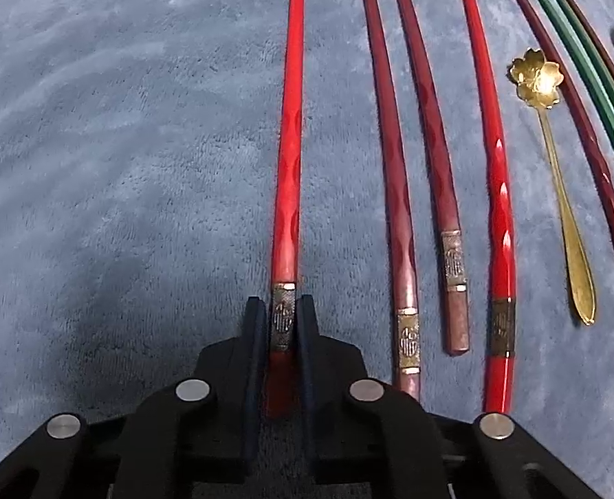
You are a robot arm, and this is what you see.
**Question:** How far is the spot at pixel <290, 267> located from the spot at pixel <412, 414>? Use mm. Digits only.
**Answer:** 66

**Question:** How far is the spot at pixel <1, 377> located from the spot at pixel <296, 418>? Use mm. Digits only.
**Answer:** 96

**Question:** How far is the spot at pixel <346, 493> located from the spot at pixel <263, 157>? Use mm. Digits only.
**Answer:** 111

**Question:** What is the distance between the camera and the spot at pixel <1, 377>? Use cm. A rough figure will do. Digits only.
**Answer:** 11

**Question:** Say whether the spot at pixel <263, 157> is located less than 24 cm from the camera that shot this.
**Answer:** Yes

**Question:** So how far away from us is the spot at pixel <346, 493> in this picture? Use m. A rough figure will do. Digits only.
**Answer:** 0.11

